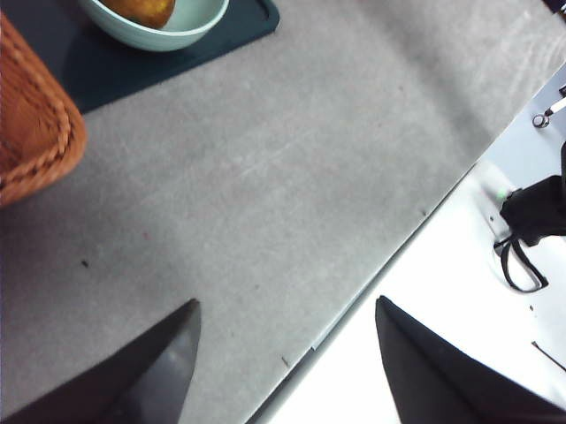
- Find the gripper displacement, left-right and up-down in the camera view, that aligns it with the wicker basket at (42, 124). Give it in mm.
- left by 149 mm; up by 36 mm
- How far am I from the bowl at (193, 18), measured at the fingertips? Give it in mm.
- approximately 313 mm
- In gripper-forward terms, how far away is the wicker basket from the tips? Give it in mm.
- approximately 140 mm
